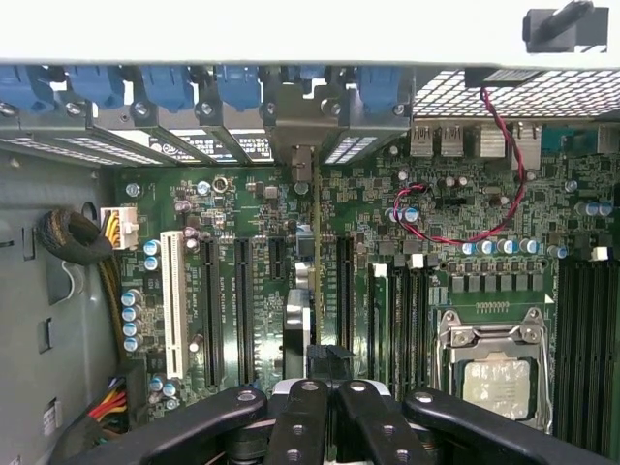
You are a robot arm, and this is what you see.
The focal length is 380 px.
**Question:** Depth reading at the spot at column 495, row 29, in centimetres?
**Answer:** About 8.2 centimeters.

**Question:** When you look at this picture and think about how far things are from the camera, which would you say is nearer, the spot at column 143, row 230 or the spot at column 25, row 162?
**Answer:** The spot at column 25, row 162.

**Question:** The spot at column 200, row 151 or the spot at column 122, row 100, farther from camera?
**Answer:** The spot at column 200, row 151.

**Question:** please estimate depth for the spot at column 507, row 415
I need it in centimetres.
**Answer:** About 24.2 centimeters.

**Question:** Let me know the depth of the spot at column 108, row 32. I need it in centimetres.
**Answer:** About 7.7 centimeters.

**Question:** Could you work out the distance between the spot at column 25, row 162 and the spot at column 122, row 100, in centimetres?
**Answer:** About 7.8 centimeters.

